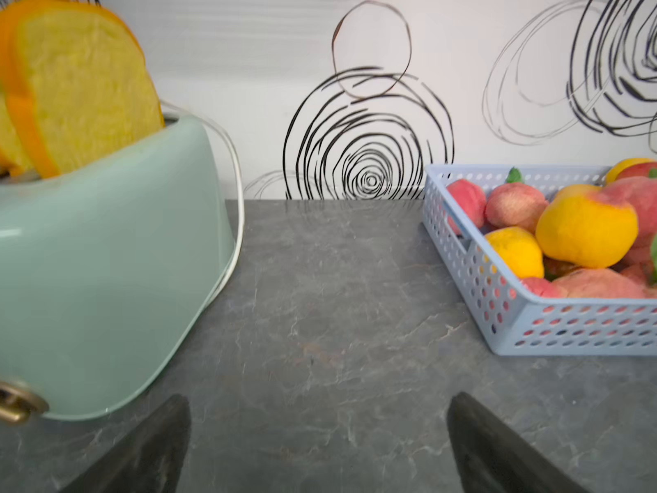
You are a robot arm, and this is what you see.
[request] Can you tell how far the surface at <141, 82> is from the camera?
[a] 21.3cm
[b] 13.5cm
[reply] a
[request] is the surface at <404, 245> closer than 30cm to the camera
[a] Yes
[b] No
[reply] b
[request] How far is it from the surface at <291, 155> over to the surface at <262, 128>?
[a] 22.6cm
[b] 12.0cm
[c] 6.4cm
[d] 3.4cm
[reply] c
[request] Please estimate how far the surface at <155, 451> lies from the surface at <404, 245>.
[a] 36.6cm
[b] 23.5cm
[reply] a
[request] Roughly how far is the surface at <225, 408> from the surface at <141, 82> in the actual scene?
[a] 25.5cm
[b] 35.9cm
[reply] a
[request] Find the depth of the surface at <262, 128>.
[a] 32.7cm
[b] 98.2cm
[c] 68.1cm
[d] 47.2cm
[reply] d
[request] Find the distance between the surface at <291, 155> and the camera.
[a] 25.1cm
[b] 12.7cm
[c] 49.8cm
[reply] c
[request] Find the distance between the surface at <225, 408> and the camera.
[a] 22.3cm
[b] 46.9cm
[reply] a
